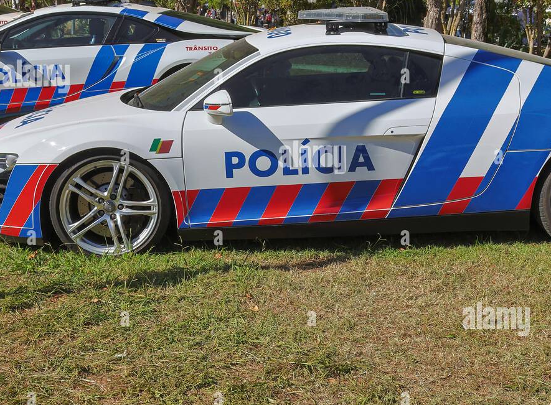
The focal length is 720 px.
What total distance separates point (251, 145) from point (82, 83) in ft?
14.7

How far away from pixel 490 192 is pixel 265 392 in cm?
218

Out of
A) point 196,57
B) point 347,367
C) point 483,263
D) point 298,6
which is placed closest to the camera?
point 347,367

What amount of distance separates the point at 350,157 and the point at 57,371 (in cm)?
218

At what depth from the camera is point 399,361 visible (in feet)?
11.7

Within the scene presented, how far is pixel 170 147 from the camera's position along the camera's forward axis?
4691mm

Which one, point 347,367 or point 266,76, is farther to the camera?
point 266,76

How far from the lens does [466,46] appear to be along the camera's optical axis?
482cm

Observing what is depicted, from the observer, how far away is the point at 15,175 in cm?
478

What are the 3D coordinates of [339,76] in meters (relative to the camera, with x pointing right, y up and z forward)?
(0.42, 0.84, 4.75)

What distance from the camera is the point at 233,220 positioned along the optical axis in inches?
188

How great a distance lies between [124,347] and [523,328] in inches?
83.7

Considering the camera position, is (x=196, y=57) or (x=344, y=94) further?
(x=196, y=57)

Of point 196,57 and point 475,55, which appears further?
point 196,57

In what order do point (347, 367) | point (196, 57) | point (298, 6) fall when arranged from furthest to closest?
1. point (298, 6)
2. point (196, 57)
3. point (347, 367)

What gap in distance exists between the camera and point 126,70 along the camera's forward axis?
8.51m

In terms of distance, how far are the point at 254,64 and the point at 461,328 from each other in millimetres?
2171

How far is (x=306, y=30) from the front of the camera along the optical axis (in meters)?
5.18

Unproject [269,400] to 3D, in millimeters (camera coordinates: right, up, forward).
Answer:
(-27, -902, 3296)

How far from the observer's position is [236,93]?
15.6 feet

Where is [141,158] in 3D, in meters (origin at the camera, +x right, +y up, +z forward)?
(-0.87, 0.29, 4.72)

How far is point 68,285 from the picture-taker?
14.7ft

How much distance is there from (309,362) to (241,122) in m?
1.76
